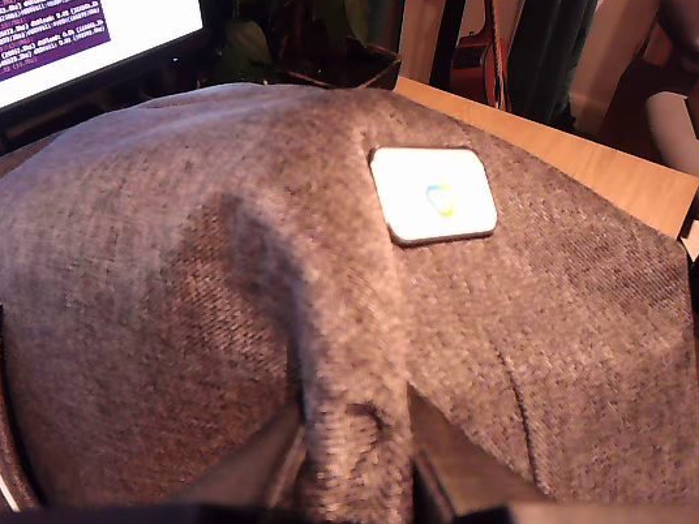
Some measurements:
Distance from camera to the surface at [4, 106]: does it exceed 10 in?
A. No B. Yes
=> B
Of the surface at [507, 198] and the surface at [341, 485], which is a longer way from the camera?
A. the surface at [341, 485] B. the surface at [507, 198]
=> B
Work out how far the surface at [119, 59] is from the camera's viewpoint.
A. 20.4 in B. 9.7 in C. 2.2 in D. 4.6 in
=> A
How far is the surface at [608, 235] from where the picture was taken?
A. 24.4 in B. 6.1 in C. 12.2 in
=> B
So how far is the surface at [341, 485] from the surface at [4, 106]?
A. 12.4 in B. 43.7 in C. 18.9 in D. 28.7 in
=> C
